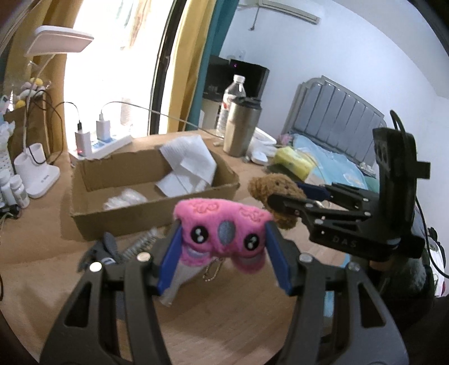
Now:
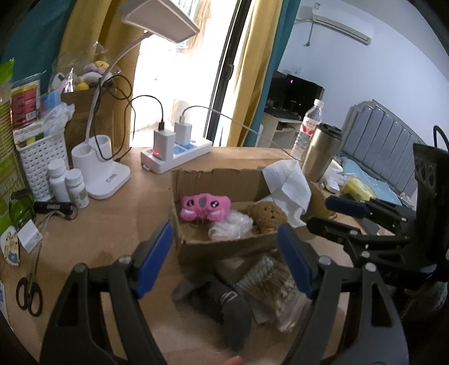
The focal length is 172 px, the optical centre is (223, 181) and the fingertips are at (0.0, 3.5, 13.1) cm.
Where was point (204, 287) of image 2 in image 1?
[93, 255]
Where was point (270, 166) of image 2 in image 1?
[168, 143]
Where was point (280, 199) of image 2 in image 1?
[183, 174]
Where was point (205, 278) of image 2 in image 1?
[93, 248]
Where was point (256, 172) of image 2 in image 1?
[154, 151]
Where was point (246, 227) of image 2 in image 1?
[136, 202]
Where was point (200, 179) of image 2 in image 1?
[102, 166]
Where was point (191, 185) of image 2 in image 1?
[96, 172]
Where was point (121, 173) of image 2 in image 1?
[52, 173]
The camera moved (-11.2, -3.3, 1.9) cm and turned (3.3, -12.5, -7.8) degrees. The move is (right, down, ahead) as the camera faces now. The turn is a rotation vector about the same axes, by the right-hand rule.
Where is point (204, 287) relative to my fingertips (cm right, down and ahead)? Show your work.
Match in image 1: (93, 255)
Lens distortion: too large to triangulate
Depth: about 15.7 cm
Right of the camera: about -2.1 cm
Down from the camera: about 11.2 cm
From the fingertips = (right, down, depth) - fingertips = (-2.1, 11.2, 15.7) - (0.0, 3.5, 13.1) = (-2.1, 7.7, 2.6) cm
Between the fingers? no
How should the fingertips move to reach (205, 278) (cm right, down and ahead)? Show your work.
Match in image 1: (93, 248)
Lens distortion: too large to triangulate
Depth: about 16.2 cm
Right of the camera: about -1.9 cm
Down from the camera: about 10.4 cm
From the fingertips = (right, down, depth) - fingertips = (-1.9, 10.4, 16.2) - (0.0, 3.5, 13.1) = (-1.9, 6.9, 3.1) cm
Between the fingers? no
